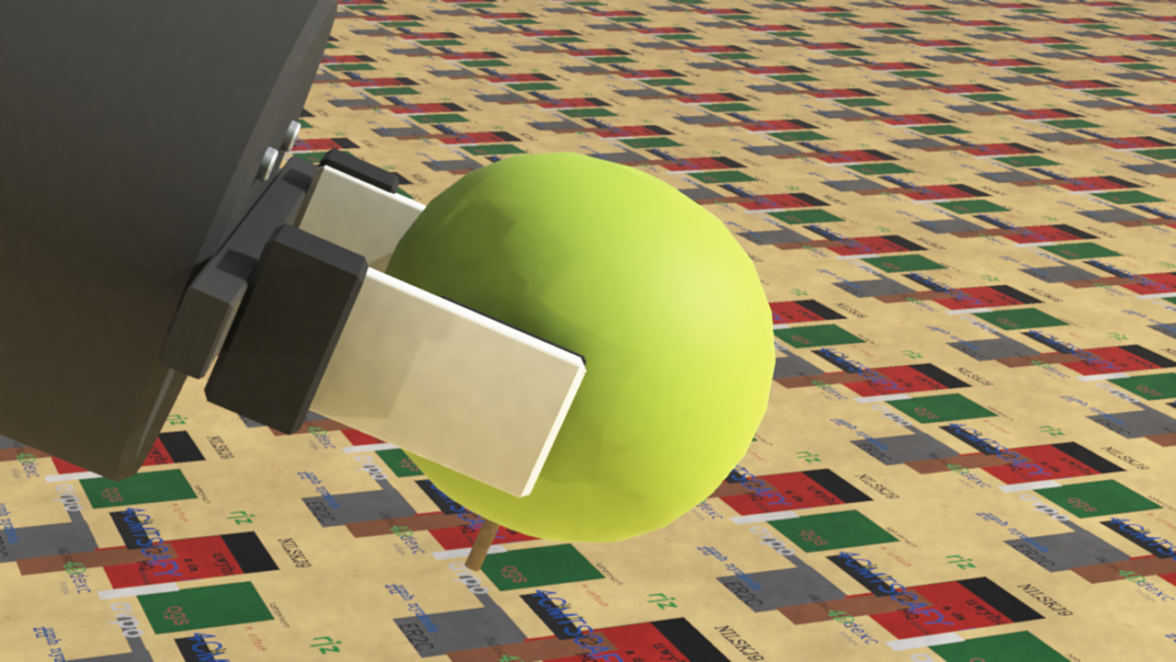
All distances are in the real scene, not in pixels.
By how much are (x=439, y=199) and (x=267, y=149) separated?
3.0 cm

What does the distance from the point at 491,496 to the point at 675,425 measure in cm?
2.9

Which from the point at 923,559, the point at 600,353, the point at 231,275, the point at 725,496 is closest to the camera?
the point at 231,275

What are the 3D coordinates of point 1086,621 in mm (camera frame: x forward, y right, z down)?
(1020, 238, 138)

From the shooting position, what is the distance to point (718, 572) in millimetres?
1063

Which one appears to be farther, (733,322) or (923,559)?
(923,559)

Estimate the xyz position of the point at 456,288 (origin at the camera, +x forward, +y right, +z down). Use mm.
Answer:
(306, -19, -6)

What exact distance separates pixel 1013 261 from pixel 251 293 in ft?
4.85

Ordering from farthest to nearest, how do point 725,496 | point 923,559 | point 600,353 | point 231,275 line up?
1. point 725,496
2. point 923,559
3. point 600,353
4. point 231,275

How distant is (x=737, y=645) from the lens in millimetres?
979

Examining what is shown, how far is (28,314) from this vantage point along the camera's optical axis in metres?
0.29

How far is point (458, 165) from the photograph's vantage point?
1.99m

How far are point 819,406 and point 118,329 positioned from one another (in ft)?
3.47

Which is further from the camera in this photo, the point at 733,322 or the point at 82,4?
the point at 733,322

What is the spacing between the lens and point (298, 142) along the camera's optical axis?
2.07 metres

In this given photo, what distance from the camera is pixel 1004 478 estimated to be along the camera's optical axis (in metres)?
1.21

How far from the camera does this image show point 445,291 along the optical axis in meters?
0.31

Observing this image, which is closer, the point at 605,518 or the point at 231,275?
the point at 231,275

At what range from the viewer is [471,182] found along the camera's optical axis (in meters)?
0.32

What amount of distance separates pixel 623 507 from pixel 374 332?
4.8cm

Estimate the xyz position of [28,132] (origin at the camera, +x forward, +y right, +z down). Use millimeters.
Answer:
(282, -74, -26)

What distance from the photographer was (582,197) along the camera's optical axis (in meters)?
0.31

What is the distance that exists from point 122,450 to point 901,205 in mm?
1629
